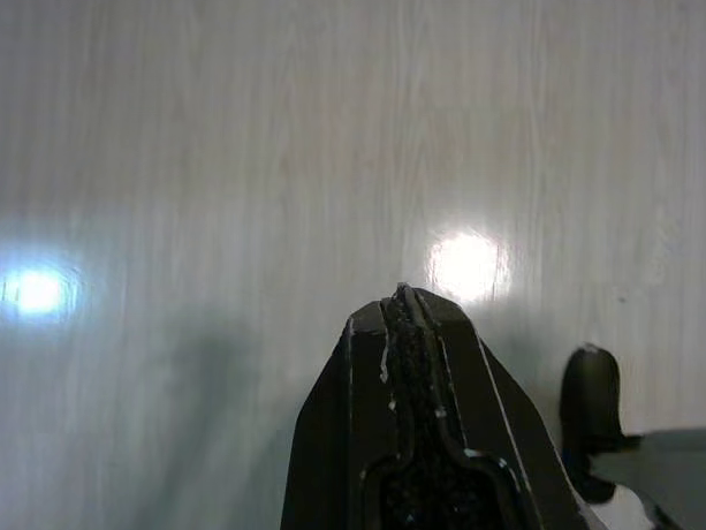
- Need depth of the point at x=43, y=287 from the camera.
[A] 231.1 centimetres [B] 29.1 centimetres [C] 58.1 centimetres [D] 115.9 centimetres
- C
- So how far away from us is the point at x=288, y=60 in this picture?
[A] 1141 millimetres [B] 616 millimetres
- B
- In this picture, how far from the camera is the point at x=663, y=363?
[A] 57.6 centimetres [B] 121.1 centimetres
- A
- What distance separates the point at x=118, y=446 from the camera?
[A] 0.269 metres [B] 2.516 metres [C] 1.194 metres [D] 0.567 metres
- D
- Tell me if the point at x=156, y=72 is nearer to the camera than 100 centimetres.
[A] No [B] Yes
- B
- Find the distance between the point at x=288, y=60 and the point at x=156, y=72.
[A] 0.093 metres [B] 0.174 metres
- B
